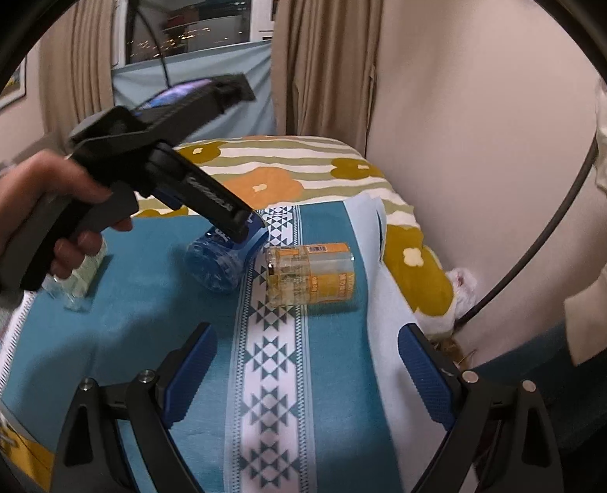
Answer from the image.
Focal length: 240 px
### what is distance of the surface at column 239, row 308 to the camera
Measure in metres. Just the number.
0.24

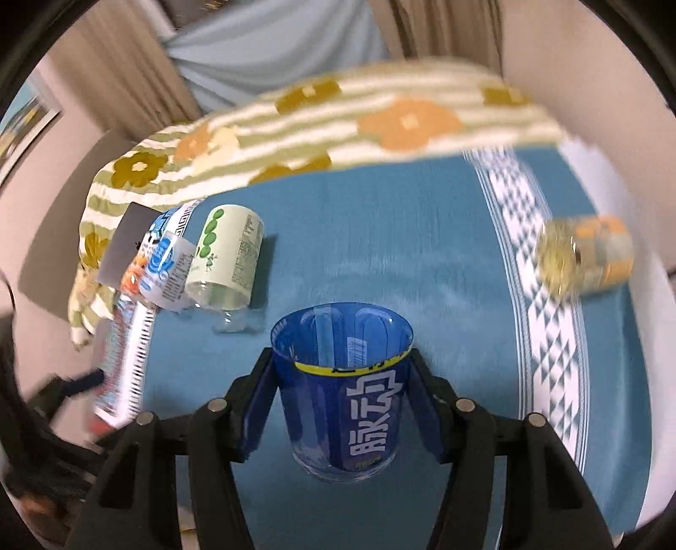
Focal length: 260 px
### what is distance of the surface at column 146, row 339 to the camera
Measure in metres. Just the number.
0.27

